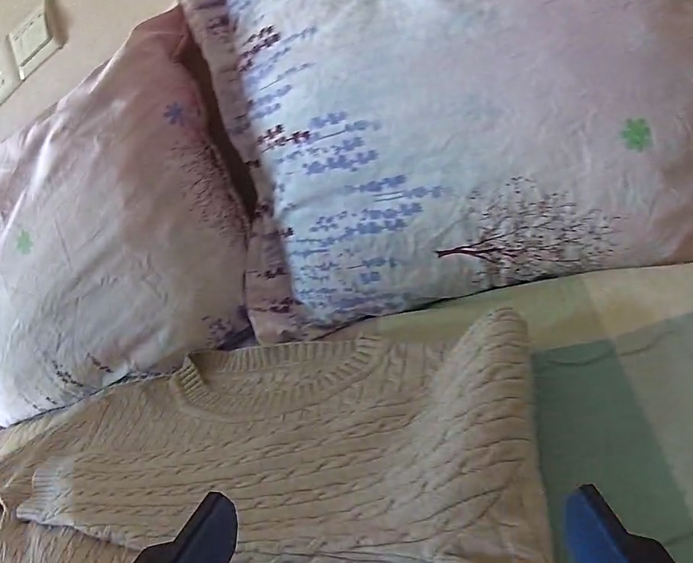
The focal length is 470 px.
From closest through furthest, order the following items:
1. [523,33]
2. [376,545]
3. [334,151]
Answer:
[376,545], [523,33], [334,151]

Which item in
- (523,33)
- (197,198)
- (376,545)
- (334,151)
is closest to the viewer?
(376,545)

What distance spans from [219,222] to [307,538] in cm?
29.6

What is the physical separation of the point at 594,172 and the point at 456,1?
0.156m

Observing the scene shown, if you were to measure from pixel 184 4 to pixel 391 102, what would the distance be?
27.4 centimetres

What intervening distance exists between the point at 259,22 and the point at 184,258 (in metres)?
0.220

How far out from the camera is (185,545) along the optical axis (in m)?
0.079

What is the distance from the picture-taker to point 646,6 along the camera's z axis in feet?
0.803

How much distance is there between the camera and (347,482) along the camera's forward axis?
23.9 centimetres

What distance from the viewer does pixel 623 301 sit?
0.289 metres

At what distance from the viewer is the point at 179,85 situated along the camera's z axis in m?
0.403

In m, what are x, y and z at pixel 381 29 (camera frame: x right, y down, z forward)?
(0.020, -0.189, 0.314)

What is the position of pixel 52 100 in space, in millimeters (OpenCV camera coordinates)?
(-381, -251, 492)

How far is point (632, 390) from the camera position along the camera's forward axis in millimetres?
222

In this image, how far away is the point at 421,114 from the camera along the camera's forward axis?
0.315 metres

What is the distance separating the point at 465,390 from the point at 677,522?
0.133 m

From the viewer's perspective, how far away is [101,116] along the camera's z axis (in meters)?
0.376

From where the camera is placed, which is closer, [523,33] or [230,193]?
[523,33]

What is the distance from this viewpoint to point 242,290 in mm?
438

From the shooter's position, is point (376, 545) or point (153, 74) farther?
point (153, 74)

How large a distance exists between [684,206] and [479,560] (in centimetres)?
29.3

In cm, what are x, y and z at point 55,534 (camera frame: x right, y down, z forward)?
(-24.6, 18.6, 28.7)

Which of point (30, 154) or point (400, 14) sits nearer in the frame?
point (400, 14)
